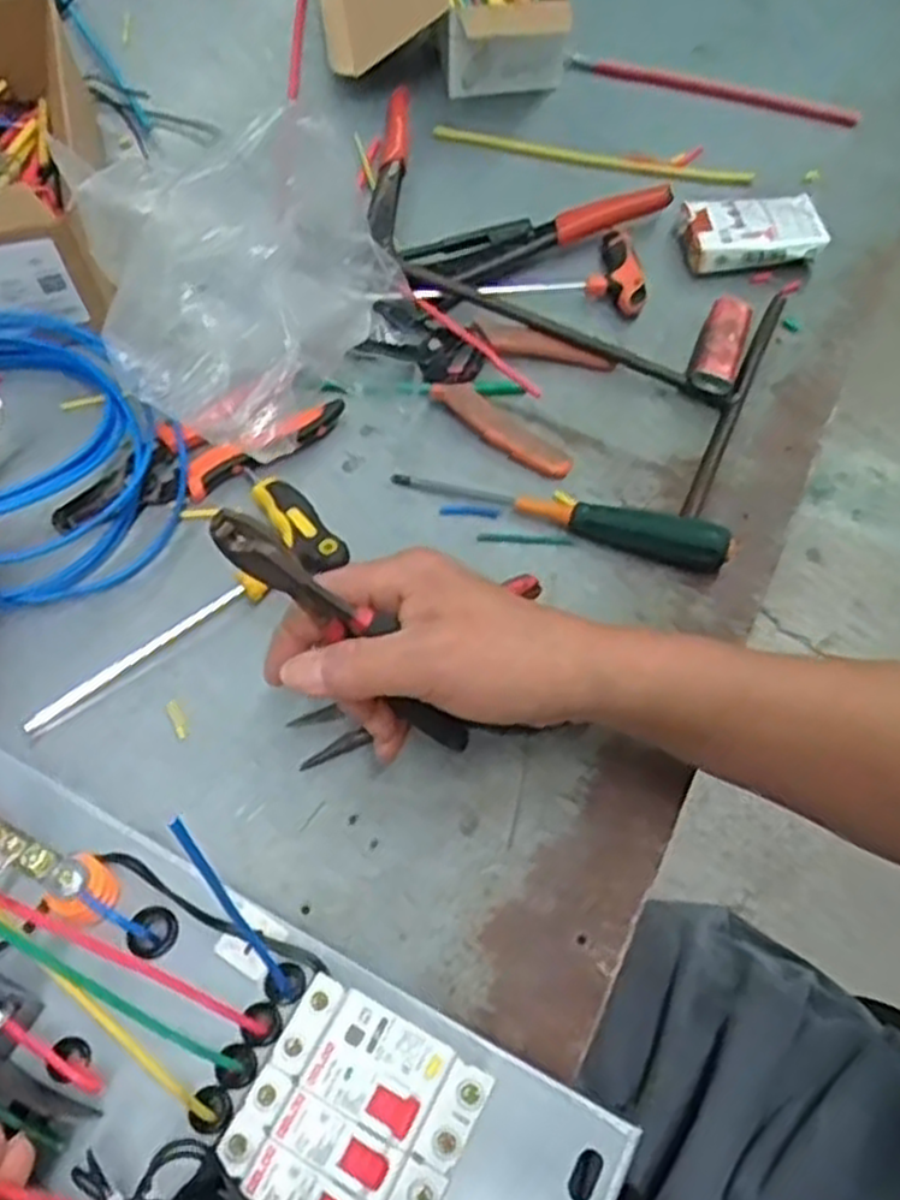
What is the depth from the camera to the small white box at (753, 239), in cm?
63.1
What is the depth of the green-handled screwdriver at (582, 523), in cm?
53.0
